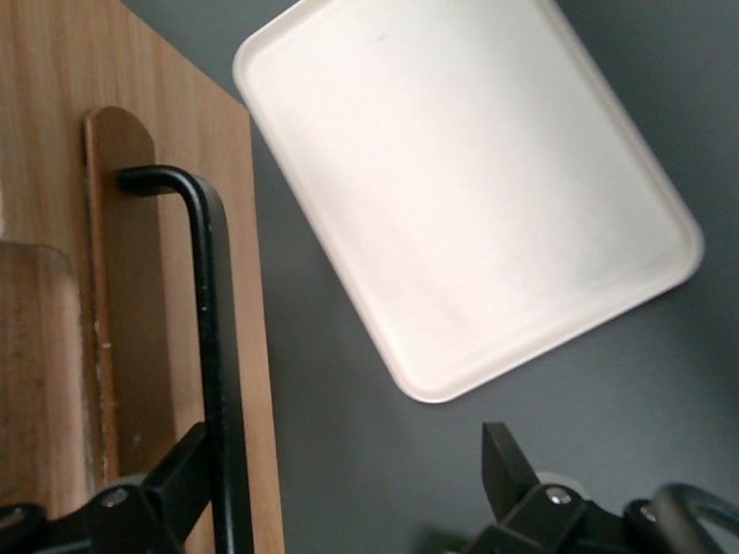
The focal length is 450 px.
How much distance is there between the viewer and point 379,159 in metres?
0.40

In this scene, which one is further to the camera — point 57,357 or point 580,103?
point 580,103

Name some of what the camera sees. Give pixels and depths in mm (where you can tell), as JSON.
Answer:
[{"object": "beige tray", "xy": [462, 186], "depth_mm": 384}, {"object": "black wire handle", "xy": [216, 347]}]

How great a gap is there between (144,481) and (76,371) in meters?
0.05

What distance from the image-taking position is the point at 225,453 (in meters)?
0.13

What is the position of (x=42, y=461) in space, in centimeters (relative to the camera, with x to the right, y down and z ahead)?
(-10.3, 5.7, 13.7)

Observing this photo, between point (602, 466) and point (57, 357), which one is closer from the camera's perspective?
point (57, 357)

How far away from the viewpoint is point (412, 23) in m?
0.39

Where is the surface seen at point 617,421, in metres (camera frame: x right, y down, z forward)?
(0.198, 0.118, 0.361)

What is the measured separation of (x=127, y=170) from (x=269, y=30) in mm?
323

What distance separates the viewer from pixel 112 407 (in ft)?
0.45

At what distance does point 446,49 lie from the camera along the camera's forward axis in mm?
386

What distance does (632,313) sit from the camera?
1.175 feet

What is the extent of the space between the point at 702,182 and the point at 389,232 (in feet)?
0.83

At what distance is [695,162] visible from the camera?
1.144ft

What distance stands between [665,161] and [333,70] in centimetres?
29.2

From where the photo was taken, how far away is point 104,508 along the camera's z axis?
3.67 inches

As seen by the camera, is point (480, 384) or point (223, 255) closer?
point (223, 255)
